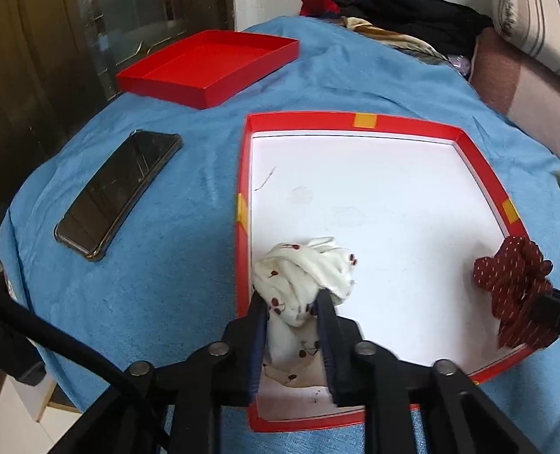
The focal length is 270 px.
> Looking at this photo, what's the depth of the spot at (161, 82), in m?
It's roughly 0.302 meters from the lens.
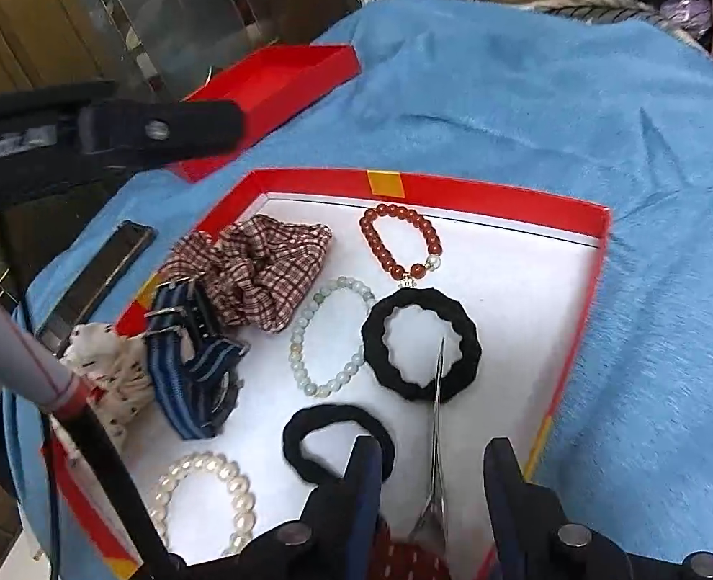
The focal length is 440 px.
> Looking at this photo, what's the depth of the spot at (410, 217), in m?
It's roughly 0.265 meters from the lens.
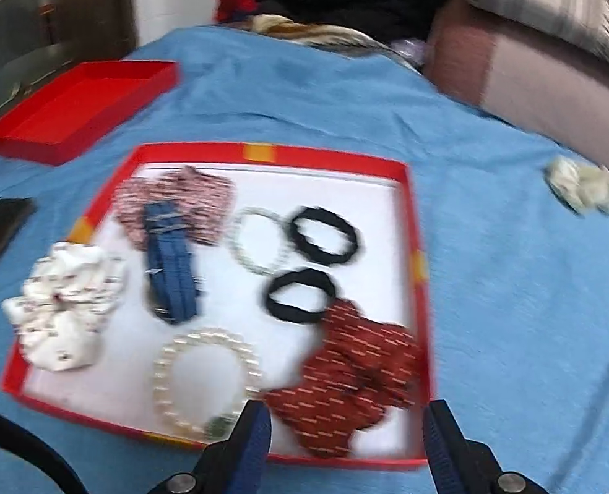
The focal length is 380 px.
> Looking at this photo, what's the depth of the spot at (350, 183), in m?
It's roughly 0.352 meters from the lens.
